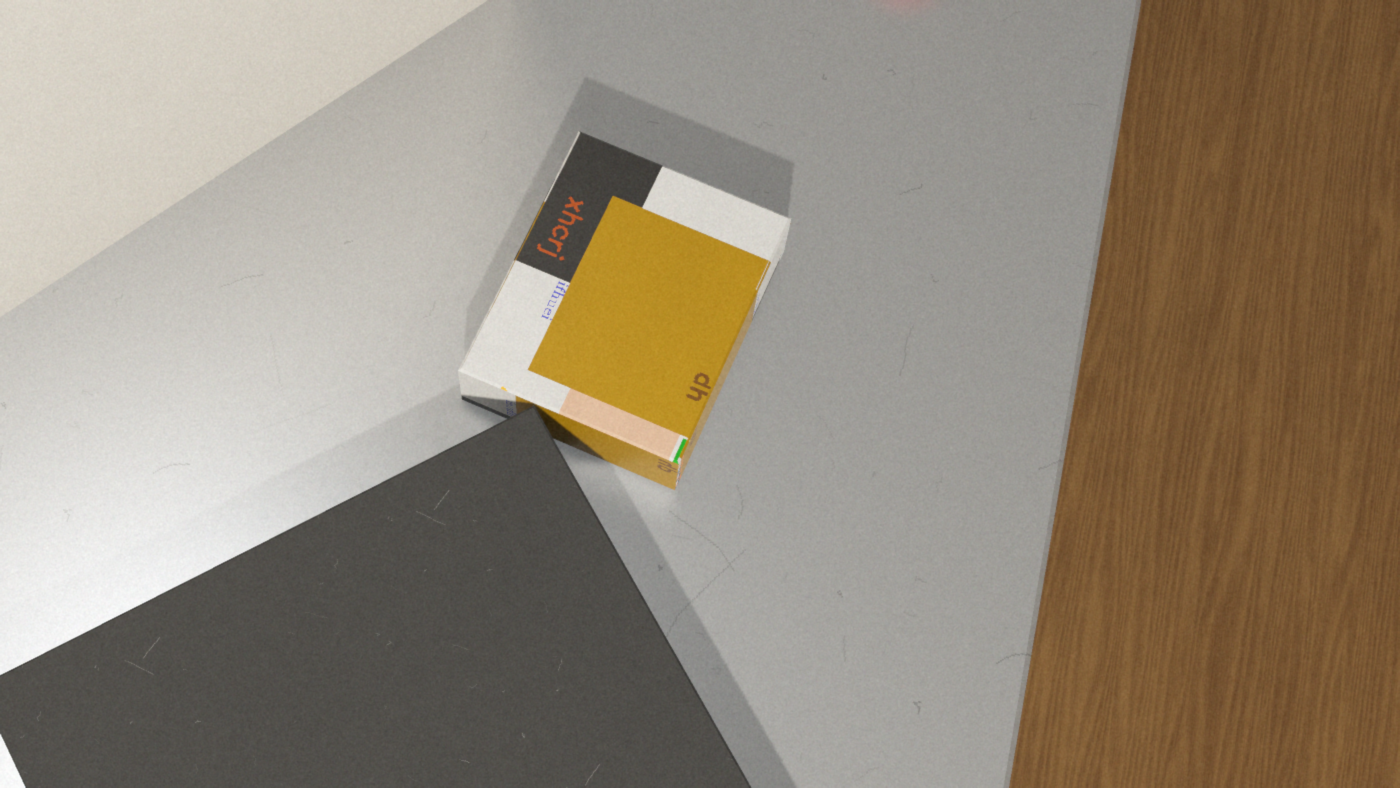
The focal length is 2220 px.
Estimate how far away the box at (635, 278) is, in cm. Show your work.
Physical size ~ 9.5 cm
Edges: (561, 441), (683, 174)
Size in the image = sqrt((683 - 561)**2 + (441 - 174)**2) = 294 px
Distance from the camera = focal length * physical size / size in the image = 2220 * 9.5 / 294 = 71.7 cm
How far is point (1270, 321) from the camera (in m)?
1.769
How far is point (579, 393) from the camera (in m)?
0.688
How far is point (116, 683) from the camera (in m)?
0.649
